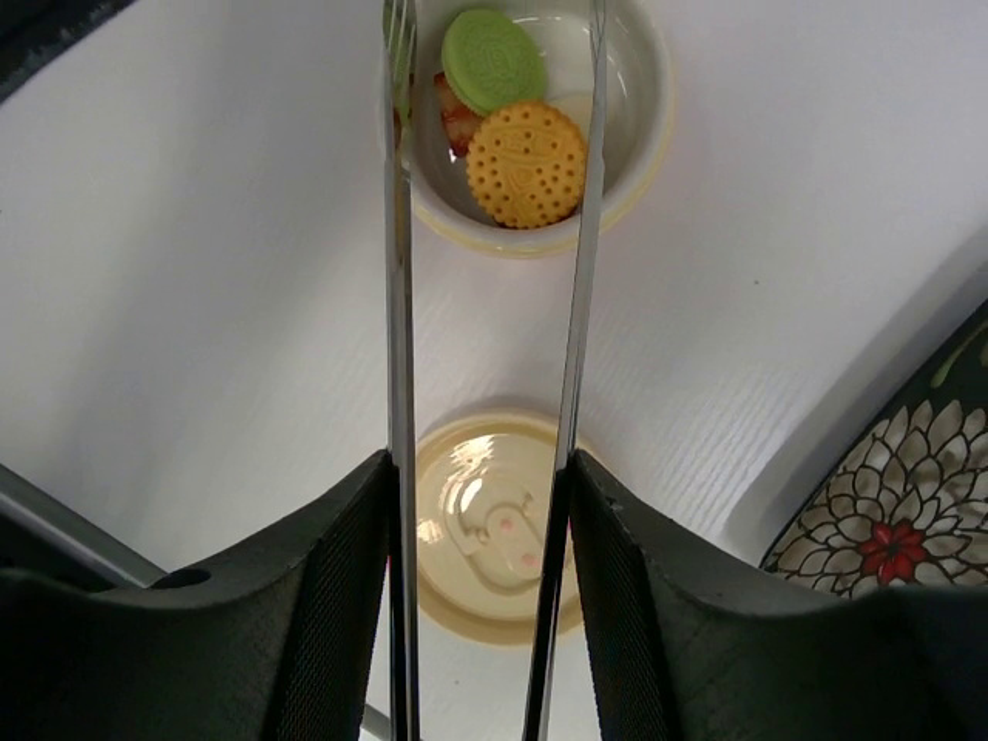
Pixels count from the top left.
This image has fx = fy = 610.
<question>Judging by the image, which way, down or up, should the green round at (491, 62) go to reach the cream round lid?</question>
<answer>down</answer>
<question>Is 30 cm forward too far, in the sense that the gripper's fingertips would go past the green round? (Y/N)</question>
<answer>Y</answer>
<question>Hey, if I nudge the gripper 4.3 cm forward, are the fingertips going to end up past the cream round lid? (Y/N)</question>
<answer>N</answer>
